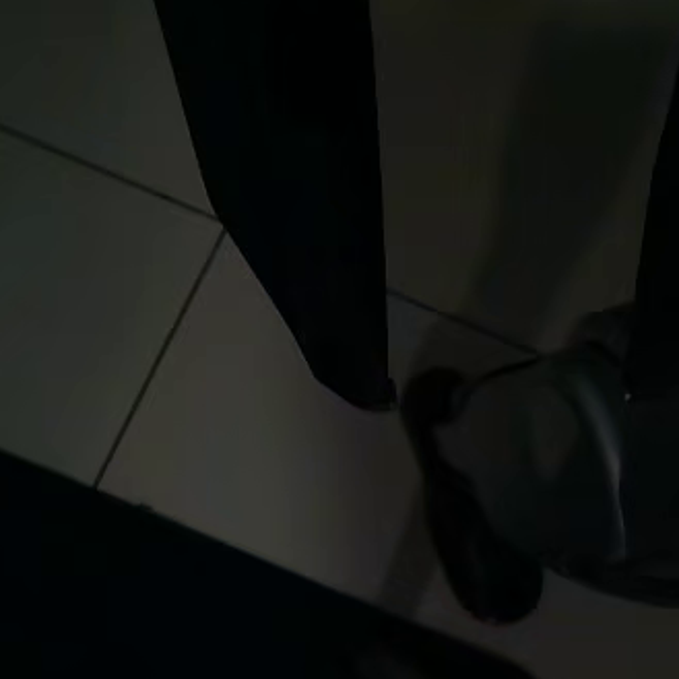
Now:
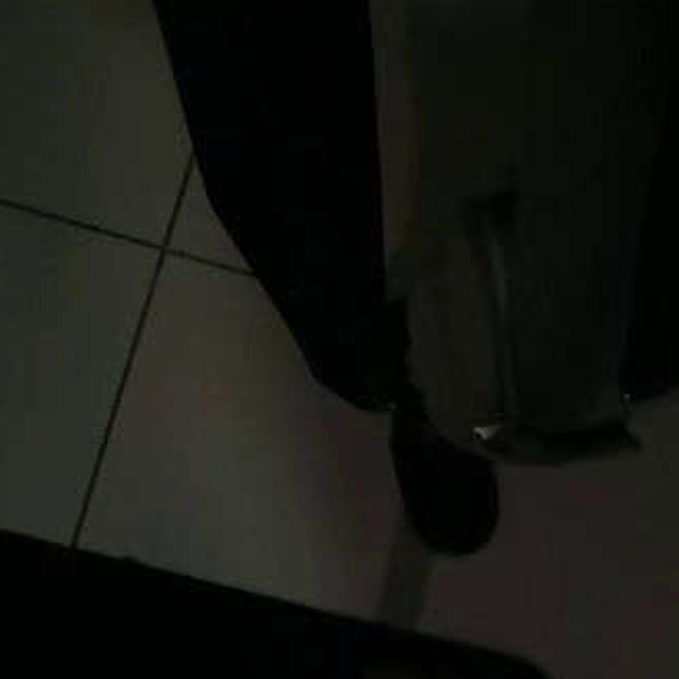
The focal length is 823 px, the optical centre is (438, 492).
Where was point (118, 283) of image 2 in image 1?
[178, 251]
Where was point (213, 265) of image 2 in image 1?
hidden
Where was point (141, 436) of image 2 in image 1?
[174, 394]
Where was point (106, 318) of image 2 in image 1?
[161, 281]
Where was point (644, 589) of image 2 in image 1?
[655, 613]
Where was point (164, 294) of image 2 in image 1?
[218, 265]
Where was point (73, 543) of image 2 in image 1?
[94, 485]
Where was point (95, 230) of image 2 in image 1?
[166, 201]
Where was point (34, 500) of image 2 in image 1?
[63, 441]
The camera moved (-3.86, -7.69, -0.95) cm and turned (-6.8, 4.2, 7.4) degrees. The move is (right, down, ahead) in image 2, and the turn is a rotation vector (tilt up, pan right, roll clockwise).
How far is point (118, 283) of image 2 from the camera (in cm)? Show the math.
Match in image 1: (178, 251)
Lens distortion: small
With the camera's turn undone = (178, 251) rotated by (6.8, -4.2, -7.4) degrees = (60, 175)
Parallax in y = 175 − 283 = -108 px
Pixels from centre = 175 − 492 = -317 px
Depth = (focal length × move down − pixels from centre × move ahead) / parallax = (823 × (-7.69) − (-317) × (-0.95)) / (-108) = (-6328.87 − 301.15) / (-108) = -6630.02 / (-108) = 61.4 cm
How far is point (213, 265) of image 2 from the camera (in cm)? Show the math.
Match in image 1: hidden, so can't triangulate
Estimated depth ≈ 62.0 cm
